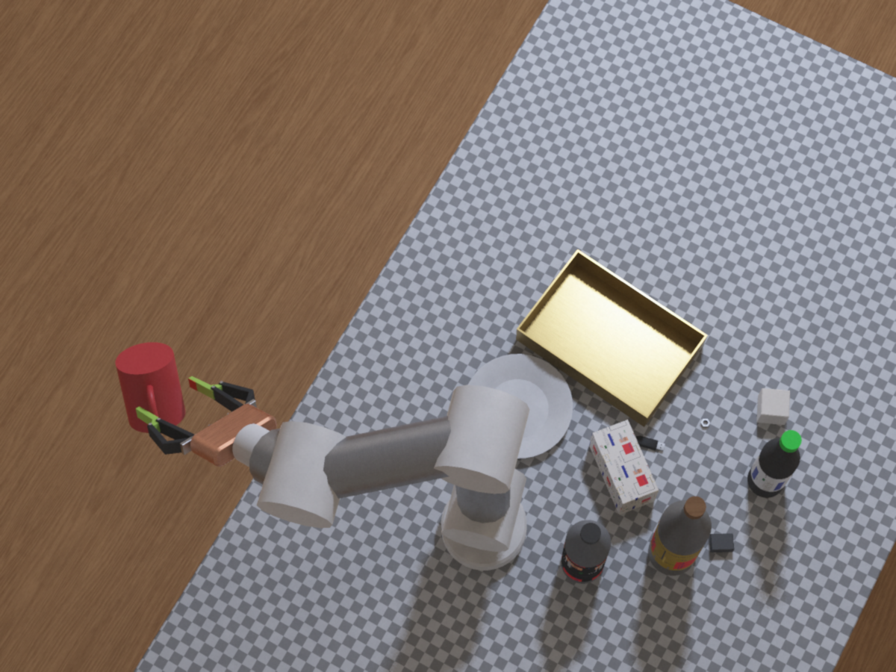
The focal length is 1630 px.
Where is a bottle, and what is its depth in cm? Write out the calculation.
Position in the image: (585, 551)
Opposite edges: (564, 544), (606, 558)
Span in the image = sqrt((606 - 564)^2 + (558 - 544)^2) = 44 px
Actual span ≈ 6.6 cm
Distance = focal length * actual span / span in the image = 1630 * 6.6 / 44 = 244.5 cm
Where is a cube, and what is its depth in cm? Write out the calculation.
Position in the image: (773, 406)
Opposite edges: (772, 423), (775, 389)
Span in the image = sqrt((775 - 772)^2 + (423 - 389)^2) = 34 px
Actual span ≈ 5.6 cm
Distance = focal length * actual span / span in the image = 1630 * 5.6 / 34 = 268.5 cm
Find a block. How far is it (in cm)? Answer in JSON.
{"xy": [721, 543], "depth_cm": 258.5}
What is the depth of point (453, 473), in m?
2.12
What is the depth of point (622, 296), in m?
2.75
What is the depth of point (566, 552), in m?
2.48
